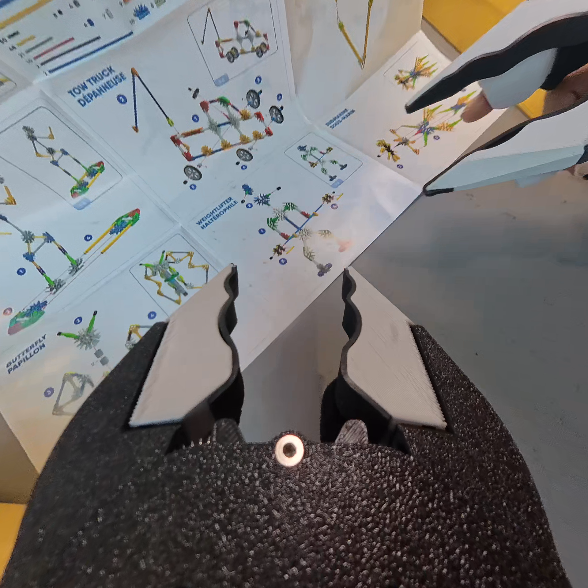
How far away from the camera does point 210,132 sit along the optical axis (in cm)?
24.7

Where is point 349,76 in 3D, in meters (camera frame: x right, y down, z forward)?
(0.064, -0.247, 0.281)

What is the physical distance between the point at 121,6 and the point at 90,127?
3.33 inches

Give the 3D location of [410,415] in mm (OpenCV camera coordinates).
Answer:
(30, 31, 63)

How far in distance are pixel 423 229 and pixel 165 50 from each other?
251mm

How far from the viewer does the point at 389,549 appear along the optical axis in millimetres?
40

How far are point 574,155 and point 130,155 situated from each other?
1.006 feet

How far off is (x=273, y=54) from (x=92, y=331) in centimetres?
28.8

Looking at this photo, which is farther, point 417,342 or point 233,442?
point 417,342

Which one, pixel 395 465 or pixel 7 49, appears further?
pixel 7 49

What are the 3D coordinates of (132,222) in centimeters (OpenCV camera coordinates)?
(-15.3, -6.8, 23.4)

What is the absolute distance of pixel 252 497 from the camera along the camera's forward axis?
0.045 meters

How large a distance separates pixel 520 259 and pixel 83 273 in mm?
381

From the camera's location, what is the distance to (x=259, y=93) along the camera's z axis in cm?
24.8

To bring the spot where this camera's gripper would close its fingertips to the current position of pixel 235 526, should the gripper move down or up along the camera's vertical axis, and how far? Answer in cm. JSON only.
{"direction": "down", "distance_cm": 5.4}

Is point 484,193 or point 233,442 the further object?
point 484,193

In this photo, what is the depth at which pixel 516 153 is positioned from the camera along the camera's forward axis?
124 mm

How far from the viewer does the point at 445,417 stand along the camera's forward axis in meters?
0.063

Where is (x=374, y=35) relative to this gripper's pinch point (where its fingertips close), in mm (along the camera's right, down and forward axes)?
(86, -264, 113)

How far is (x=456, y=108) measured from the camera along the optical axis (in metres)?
0.284

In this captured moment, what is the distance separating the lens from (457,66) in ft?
0.467

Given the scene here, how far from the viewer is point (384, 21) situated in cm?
26.2

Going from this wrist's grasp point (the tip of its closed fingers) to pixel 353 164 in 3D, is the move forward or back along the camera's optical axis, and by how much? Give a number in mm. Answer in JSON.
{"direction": "forward", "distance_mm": 106}

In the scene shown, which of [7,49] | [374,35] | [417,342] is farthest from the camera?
[374,35]

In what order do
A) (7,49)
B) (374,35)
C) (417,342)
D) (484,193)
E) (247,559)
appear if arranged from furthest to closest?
(374,35)
(484,193)
(7,49)
(417,342)
(247,559)

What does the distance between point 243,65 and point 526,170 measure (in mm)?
235

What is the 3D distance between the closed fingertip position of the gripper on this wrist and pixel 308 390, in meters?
0.091
